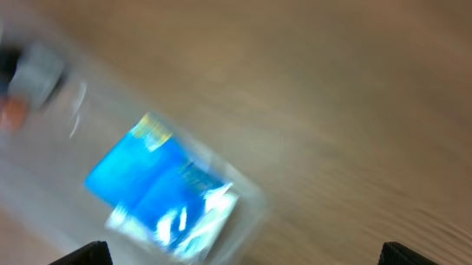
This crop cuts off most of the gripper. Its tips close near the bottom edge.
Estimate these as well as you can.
- What's the horizontal offset of the container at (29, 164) from the tool tip in this view?
- 0.259 m left.
